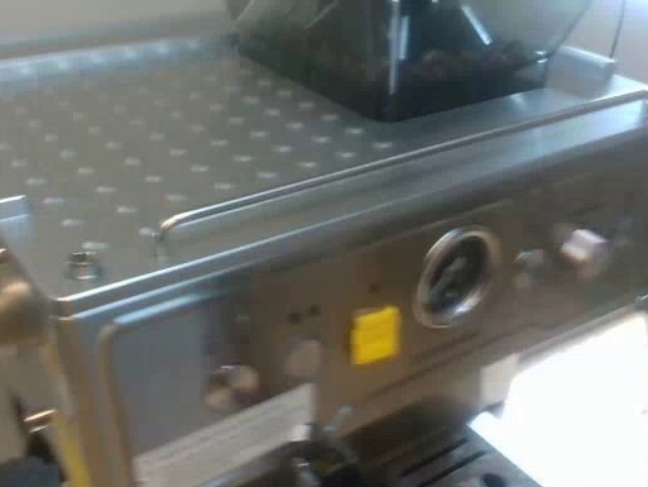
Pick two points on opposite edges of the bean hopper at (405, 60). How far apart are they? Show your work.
True span ≈ 14.0 cm
Opposite edges: (255, 60), (547, 60)
Span in pixels = 547 − 255 = 292 px
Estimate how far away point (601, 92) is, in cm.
34.8
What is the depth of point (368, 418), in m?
0.308
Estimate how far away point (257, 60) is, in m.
0.387
